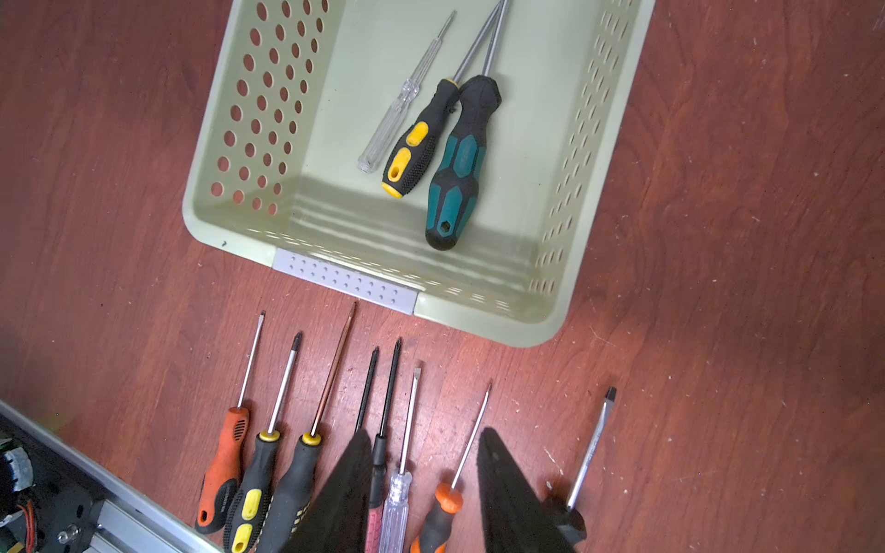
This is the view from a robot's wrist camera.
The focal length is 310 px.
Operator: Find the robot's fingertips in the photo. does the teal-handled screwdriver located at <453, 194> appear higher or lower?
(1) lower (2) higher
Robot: 2
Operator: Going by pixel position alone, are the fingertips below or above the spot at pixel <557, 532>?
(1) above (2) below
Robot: 1
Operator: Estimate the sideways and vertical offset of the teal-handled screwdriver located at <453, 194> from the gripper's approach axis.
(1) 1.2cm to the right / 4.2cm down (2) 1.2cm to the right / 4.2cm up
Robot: 2
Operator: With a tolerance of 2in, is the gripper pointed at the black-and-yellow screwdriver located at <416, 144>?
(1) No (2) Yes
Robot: 1
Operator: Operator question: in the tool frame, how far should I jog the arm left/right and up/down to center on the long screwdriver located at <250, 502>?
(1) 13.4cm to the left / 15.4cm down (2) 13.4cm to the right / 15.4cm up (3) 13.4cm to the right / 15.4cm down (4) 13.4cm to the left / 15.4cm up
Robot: 1
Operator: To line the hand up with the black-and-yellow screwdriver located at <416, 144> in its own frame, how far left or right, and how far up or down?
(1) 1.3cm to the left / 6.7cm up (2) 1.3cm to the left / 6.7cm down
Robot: 1
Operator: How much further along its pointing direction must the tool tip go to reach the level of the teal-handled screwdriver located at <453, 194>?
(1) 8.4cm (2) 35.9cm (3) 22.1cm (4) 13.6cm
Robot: 4
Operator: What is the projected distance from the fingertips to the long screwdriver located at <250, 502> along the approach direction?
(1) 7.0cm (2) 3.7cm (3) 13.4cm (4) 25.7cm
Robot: 1
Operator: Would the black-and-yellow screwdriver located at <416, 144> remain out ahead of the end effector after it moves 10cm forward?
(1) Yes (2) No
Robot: 1
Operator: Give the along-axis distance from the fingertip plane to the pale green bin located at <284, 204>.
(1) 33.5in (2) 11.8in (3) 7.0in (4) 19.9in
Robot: 3
